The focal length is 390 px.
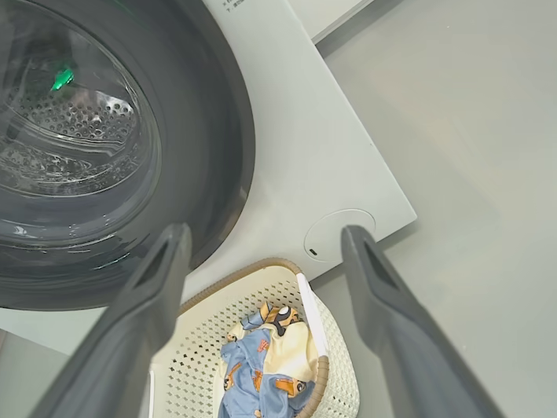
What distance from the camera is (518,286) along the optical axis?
0.476 metres

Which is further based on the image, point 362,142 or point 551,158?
point 551,158

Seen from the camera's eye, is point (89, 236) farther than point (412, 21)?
No

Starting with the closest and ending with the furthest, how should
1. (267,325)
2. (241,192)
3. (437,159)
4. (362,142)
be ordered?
(241,192) → (362,142) → (267,325) → (437,159)

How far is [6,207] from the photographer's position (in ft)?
1.407

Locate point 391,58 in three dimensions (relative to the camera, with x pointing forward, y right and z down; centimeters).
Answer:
(87.1, 25.1, -33.6)

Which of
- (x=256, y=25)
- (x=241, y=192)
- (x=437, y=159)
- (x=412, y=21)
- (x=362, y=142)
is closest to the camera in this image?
(x=256, y=25)

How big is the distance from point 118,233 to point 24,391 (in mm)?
752

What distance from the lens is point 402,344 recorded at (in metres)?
0.074

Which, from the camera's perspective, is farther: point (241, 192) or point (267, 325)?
point (267, 325)

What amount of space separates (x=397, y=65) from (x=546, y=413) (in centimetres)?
68.0

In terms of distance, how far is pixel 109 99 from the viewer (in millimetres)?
395

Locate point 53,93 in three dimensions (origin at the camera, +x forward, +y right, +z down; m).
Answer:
(0.380, -0.232, -0.120)

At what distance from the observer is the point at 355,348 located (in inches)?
20.97

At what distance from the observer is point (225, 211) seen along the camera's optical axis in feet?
1.367

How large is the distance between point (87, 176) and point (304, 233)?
283 millimetres

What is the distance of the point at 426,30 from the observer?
0.858 metres

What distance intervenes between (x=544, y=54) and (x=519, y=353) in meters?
0.490

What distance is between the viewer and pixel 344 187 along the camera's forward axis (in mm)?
487

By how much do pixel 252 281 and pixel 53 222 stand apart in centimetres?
26.7

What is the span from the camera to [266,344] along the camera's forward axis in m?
0.509

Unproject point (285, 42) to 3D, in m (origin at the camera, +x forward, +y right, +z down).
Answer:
(0.353, 0.007, -0.153)

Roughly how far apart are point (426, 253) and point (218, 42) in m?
0.411
